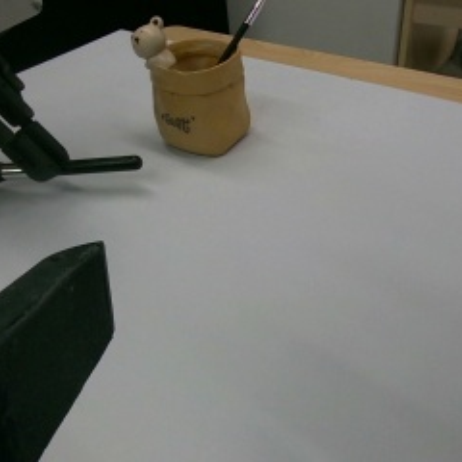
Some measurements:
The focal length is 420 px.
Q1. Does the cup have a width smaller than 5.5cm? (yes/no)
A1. No

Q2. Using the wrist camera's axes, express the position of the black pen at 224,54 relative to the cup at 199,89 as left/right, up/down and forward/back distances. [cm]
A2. right by 1.7, up by 3.5, forward by 2.0

